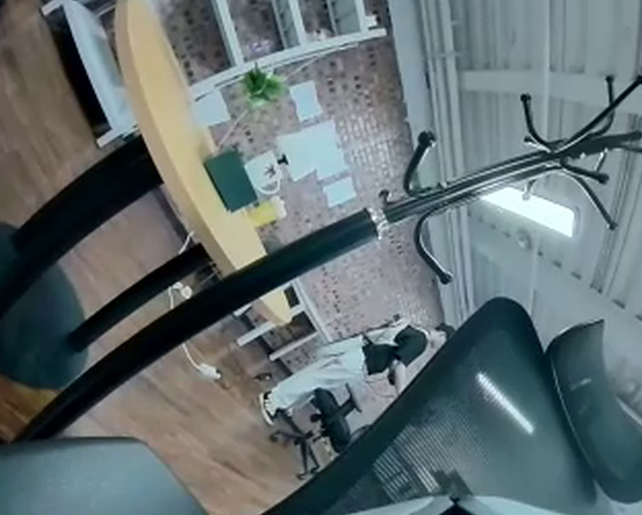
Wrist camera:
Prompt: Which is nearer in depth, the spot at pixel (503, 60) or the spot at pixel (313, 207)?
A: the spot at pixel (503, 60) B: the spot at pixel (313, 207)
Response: A

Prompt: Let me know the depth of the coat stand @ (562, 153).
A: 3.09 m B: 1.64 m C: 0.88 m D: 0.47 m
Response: D

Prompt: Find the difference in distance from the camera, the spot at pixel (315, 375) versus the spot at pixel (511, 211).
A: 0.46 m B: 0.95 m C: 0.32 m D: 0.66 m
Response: C

